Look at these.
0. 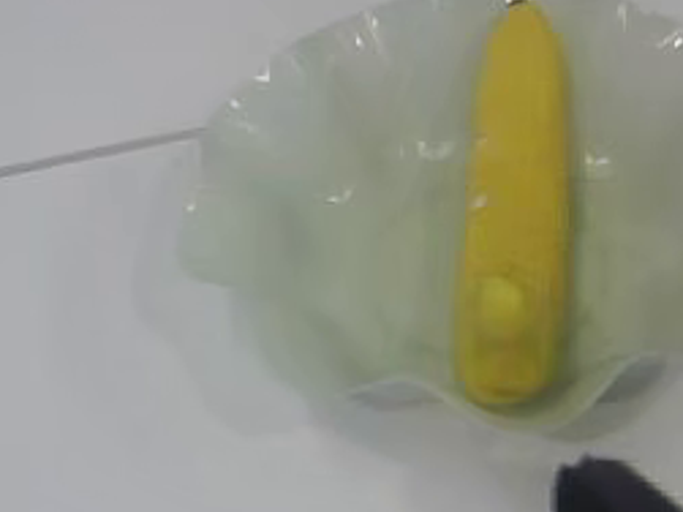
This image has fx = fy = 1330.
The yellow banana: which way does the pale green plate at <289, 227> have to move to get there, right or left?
Right
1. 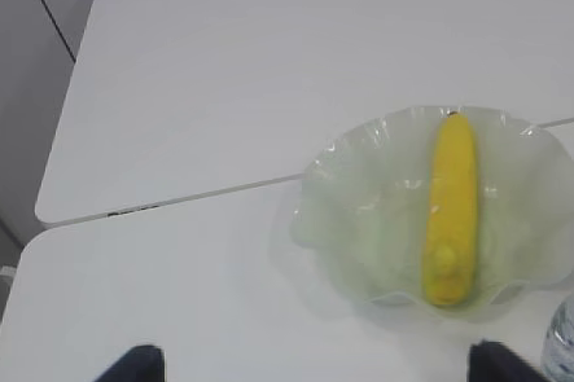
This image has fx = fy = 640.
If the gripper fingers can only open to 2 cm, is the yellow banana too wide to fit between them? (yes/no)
Yes
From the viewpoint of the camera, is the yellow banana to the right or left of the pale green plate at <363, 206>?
Right
